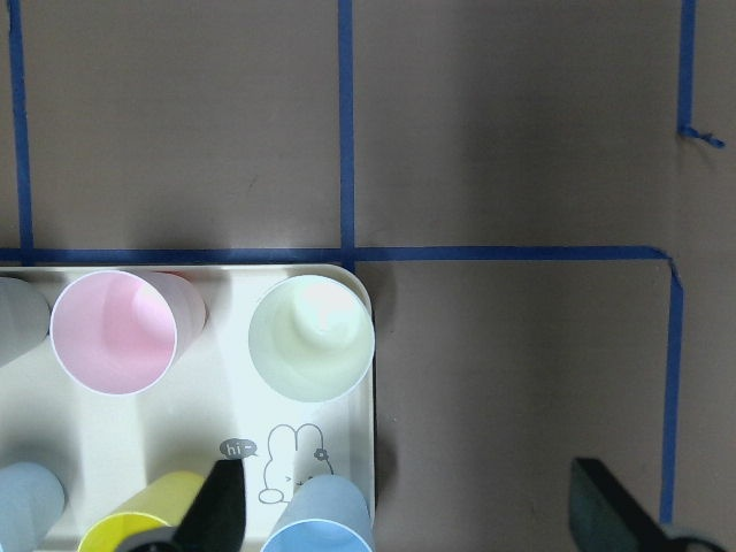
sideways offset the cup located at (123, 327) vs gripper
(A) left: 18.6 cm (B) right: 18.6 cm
(A) left: 18.6 cm
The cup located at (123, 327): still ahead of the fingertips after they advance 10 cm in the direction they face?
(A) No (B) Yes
(B) Yes
